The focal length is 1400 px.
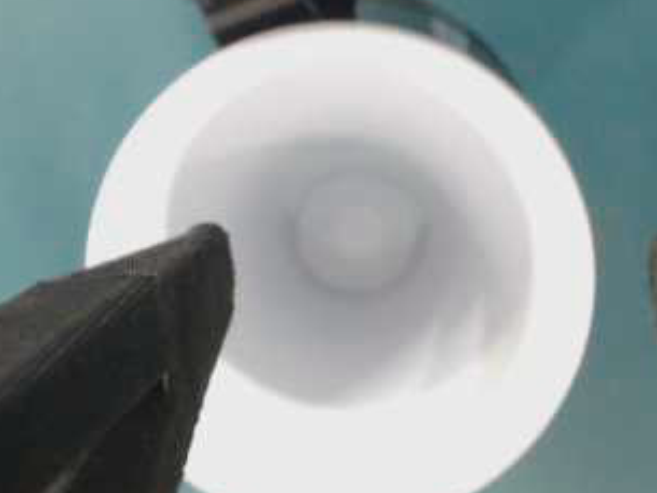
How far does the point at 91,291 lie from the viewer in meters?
0.128

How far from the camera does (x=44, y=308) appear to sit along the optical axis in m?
0.123

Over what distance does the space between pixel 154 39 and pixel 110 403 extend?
247mm

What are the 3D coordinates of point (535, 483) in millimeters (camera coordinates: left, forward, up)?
(-53, 356, -61)

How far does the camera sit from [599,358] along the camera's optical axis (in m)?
0.350

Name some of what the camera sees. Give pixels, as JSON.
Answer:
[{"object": "cup", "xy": [343, 304]}]

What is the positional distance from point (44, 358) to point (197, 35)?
0.840 feet

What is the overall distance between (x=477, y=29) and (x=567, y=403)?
0.097 metres

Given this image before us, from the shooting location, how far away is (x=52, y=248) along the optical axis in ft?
1.218

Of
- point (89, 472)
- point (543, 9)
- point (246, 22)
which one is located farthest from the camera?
point (543, 9)

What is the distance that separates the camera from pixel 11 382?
0.345 ft

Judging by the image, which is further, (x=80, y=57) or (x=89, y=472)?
(x=80, y=57)

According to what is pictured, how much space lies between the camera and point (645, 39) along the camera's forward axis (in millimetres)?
340

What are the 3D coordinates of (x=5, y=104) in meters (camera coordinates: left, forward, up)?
(0.083, 0.369, 0.037)

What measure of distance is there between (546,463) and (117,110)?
142 millimetres

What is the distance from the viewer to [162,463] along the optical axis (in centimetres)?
14.2

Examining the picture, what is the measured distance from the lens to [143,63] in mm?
362

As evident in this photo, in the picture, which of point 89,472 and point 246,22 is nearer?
point 89,472
